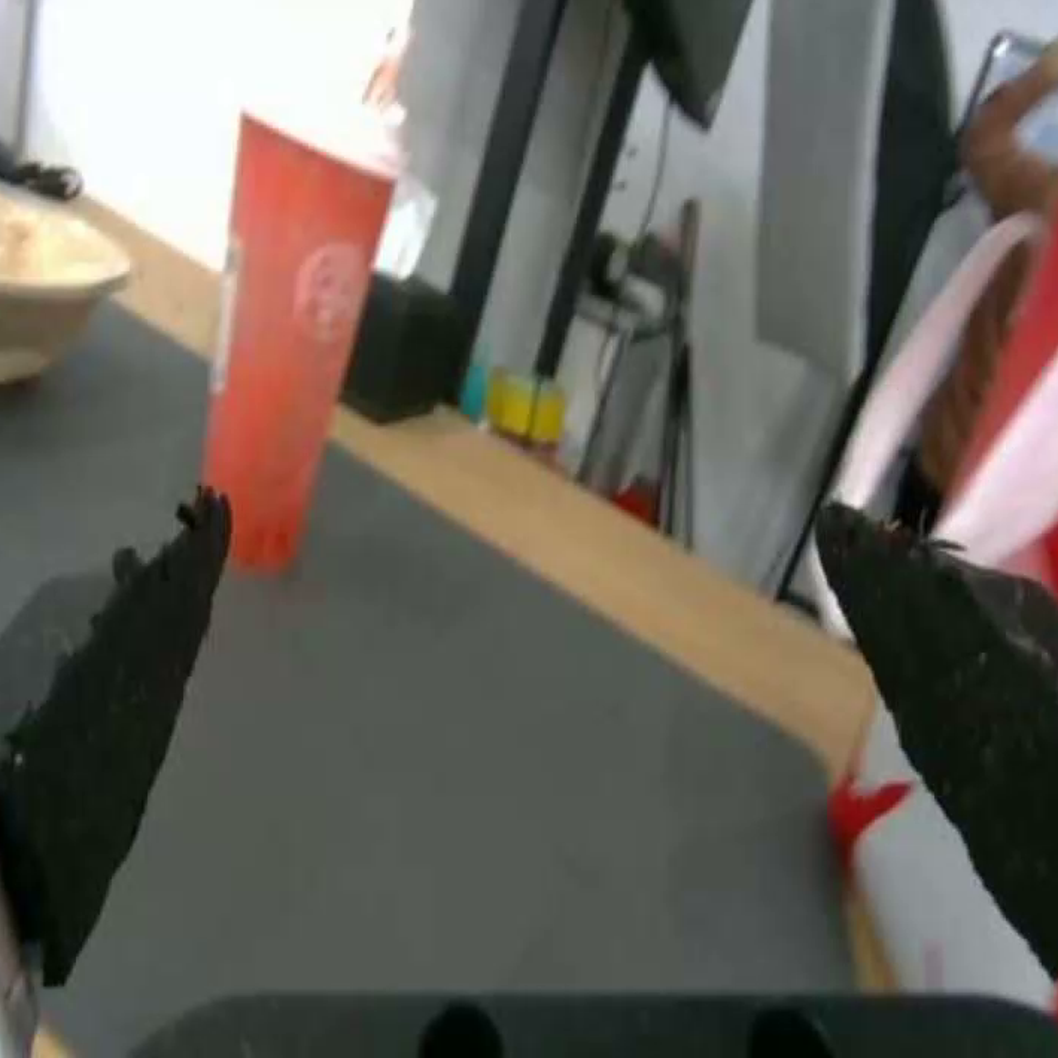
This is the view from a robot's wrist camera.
The width of the red drink cup at pixel (313, 203) is 7 cm.
Looking through the camera, the red drink cup at pixel (313, 203) is about 34 cm away.
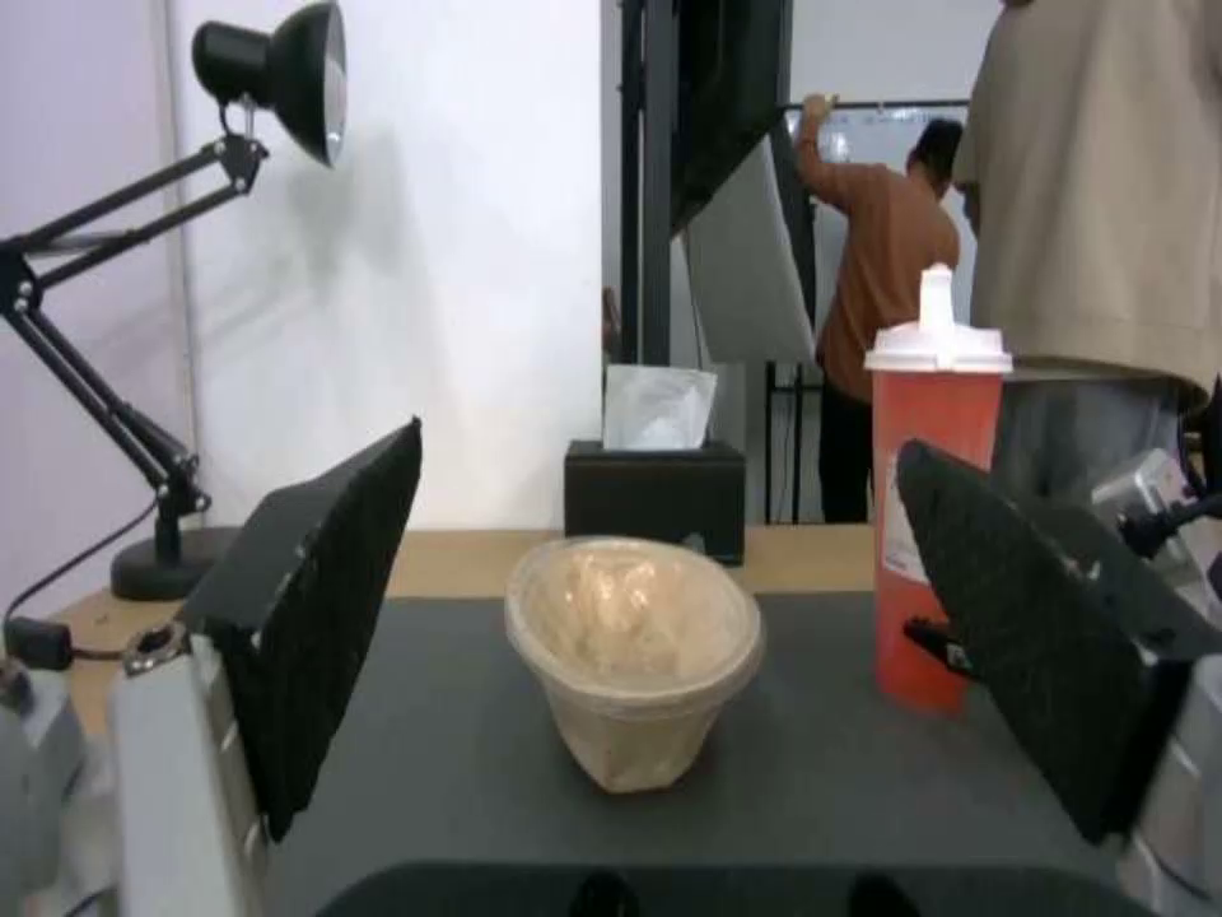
The width of the beige bowl at pixel (638, 634) is 16 cm.
Looking through the camera, the cup at pixel (940, 371) is about 37 cm away.
